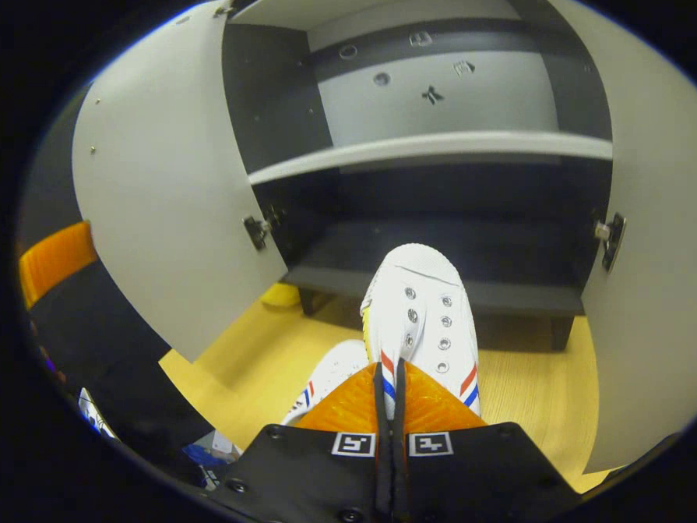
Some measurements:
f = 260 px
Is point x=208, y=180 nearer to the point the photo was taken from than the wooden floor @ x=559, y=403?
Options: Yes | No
No
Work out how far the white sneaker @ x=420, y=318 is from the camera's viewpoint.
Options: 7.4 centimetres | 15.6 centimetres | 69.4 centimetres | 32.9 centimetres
15.6 centimetres
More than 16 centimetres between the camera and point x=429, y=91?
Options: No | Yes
Yes
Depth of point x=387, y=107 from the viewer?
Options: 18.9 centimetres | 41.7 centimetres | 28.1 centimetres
41.7 centimetres
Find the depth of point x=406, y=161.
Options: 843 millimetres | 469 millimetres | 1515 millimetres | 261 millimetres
469 millimetres
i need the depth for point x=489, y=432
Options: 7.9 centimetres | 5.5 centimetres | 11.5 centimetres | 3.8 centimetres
5.5 centimetres
